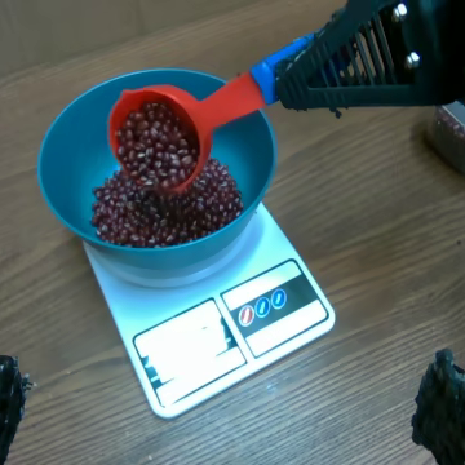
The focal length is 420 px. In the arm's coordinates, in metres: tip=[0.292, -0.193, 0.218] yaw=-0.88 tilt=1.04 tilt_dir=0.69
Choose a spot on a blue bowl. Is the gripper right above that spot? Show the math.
Blue bowl: pixel (78, 163)
Spot straight below the gripper: (223, 464)
Offset right in the picture ~ -0.118 m
Offset up in the picture ~ 0.204 m
Picture right, in the arm's axes = (cos(yaw), sin(yaw)) = (cos(-0.88), sin(-0.88)) = (0.637, -0.771)
Picture up, in the arm's axes = (-sin(yaw), cos(yaw)) = (0.771, 0.637)
Move = offset right * picture right + offset up * picture up = -0.118 * (0.637, -0.771) + 0.204 * (0.771, 0.637) = (0.082, 0.221) m
Goal = tip + move = (0.292, -0.193) + (0.082, 0.221) = (0.374, 0.028) m
Length of the move = sqrt(0.082**2 + 0.221**2) = 0.236 m
Lined up (within 0.02 m)? 0.236 >= 0.02, so no
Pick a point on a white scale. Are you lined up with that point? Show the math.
White scale: pixel (216, 317)
Spot straight below the gripper: (223, 464)
Offset right in the picture ~ -0.006 m
Offset up in the picture ~ 0.097 m
Picture right, in the arm's axes = (cos(yaw), sin(yaw)) = (cos(-0.88), sin(-0.88)) = (0.637, -0.771)
Picture up, in the arm's axes = (-sin(yaw), cos(yaw)) = (0.771, 0.637)
Move = offset right * picture right + offset up * picture up = -0.006 * (0.637, -0.771) + 0.097 * (0.771, 0.637) = (0.071, 0.066) m
Goal = tip + move = (0.292, -0.193) + (0.071, 0.066) = (0.363, -0.127) m
Length of the move = sqrt(0.071**2 + 0.066**2) = 0.097 m
Lined up (within 0.02 m)? 0.097 >= 0.02, so no
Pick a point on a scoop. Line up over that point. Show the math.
Scoop: pixel (244, 96)
Spot straight below the gripper: (223, 464)
Offset right in the picture ~ 0.009 m
Offset up in the picture ~ 0.162 m
Picture right, in the arm's axes = (cos(yaw), sin(yaw)) = (cos(-0.88), sin(-0.88)) = (0.637, -0.771)
Picture up, in the arm's axes = (-sin(yaw), cos(yaw)) = (0.771, 0.637)
Move = offset right * picture right + offset up * picture up = 0.009 * (0.637, -0.771) + 0.162 * (0.771, 0.637) = (0.131, 0.096) m
Goal = tip + move = (0.292, -0.193) + (0.131, 0.096) = (0.423, -0.097) m
Length of the move = sqrt(0.131**2 + 0.096**2) = 0.162 m
Lined up to begin with (within 0.02 m)? 0.162 >= 0.02, so no
